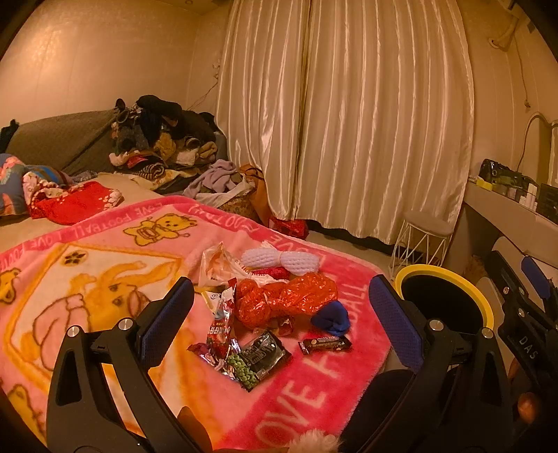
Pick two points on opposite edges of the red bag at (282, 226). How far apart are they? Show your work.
Physical size ≈ 32.9 cm
Endpoints: (268, 225), (308, 230)
Apparent size = sqrt((308 - 268)^2 + (230 - 225)^2) = 40 px
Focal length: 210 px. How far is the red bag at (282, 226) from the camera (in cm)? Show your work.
Depth = focal length * physical size / apparent size = 210 * 32.9 / 40 = 172.7 cm
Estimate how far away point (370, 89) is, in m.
1.177
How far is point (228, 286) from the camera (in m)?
0.311
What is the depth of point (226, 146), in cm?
192.4
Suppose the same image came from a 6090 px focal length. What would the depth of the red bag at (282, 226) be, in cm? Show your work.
Depth = focal length * physical size / apparent size = 6090 * 32.9 / 40 = 5009.0 cm
